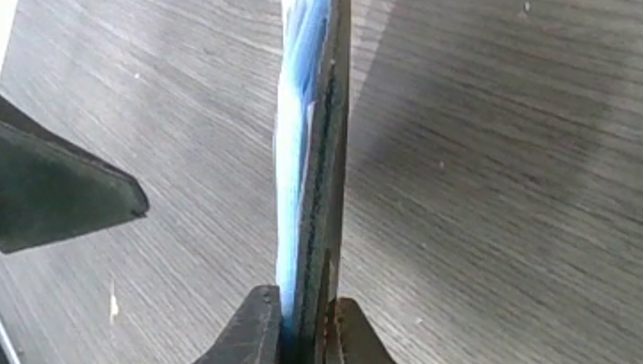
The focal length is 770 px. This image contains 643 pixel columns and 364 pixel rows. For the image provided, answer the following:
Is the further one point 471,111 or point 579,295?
point 471,111

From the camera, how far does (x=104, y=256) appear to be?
434mm

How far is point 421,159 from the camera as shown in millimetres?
249

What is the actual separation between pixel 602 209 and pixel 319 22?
11.1cm

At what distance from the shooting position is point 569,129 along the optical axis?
0.208 meters

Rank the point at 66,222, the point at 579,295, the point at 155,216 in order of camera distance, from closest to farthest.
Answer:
the point at 579,295 → the point at 66,222 → the point at 155,216

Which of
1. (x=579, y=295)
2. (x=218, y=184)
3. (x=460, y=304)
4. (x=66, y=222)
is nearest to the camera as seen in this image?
(x=579, y=295)

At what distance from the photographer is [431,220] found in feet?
0.795

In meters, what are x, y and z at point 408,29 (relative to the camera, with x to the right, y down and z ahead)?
(0.029, -0.051, 0.263)

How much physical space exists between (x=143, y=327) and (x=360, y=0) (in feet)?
0.660

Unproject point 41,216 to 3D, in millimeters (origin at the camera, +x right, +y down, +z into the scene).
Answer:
(-96, 12, 264)

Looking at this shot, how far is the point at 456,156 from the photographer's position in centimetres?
23.7

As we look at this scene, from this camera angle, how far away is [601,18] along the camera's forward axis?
0.205 meters

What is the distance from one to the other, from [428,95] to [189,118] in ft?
0.520

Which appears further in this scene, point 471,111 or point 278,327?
point 471,111

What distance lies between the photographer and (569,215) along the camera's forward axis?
0.668 feet

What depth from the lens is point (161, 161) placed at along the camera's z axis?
1.288 ft

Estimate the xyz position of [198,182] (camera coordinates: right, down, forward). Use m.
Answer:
(-0.057, 0.001, 0.361)

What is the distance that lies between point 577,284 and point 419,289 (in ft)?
0.185

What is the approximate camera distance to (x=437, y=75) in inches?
9.83

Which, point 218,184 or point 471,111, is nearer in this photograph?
point 471,111

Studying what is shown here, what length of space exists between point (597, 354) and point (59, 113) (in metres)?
0.422
